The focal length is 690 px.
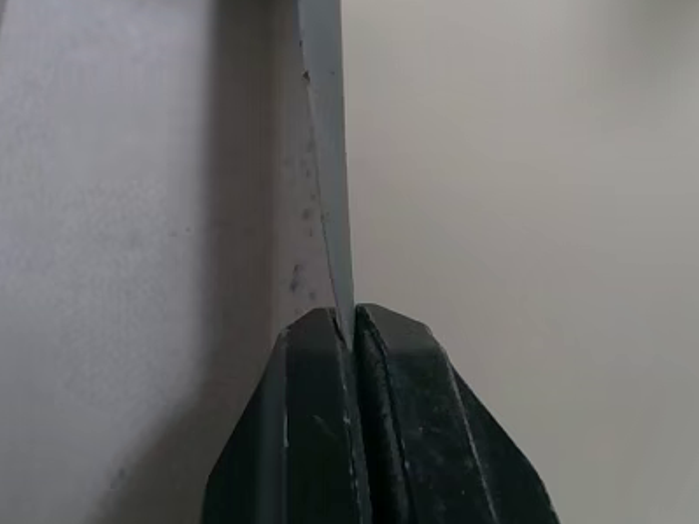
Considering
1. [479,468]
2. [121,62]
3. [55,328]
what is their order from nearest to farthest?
[479,468]
[55,328]
[121,62]

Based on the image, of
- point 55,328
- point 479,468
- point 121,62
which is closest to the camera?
point 479,468

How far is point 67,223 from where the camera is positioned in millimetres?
110

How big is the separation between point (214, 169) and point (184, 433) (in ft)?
0.168

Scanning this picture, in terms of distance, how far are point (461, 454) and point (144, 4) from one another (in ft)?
0.395

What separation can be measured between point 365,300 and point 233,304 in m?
0.021

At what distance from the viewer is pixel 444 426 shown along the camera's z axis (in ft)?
0.218

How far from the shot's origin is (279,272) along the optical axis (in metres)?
0.117

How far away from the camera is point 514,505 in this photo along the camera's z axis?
6.2cm

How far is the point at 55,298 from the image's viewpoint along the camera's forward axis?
10.1 centimetres

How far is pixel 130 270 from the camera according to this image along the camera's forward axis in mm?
108

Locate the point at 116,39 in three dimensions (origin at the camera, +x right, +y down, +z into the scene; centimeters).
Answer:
(-4.7, -4.5, 13.6)

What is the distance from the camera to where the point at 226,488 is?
0.205ft

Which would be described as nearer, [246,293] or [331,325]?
[331,325]

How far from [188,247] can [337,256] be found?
0.105ft

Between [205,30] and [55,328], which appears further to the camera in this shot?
[205,30]

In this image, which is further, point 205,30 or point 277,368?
point 205,30

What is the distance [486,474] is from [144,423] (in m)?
0.051

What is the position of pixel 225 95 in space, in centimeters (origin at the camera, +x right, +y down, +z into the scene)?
(-2.5, -3.3, 13.7)

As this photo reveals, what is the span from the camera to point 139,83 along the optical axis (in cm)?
13.2

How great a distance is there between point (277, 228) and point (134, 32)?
0.055m

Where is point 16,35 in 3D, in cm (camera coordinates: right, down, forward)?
(-6.6, -4.5, 13.1)

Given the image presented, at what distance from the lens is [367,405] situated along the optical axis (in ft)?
0.235
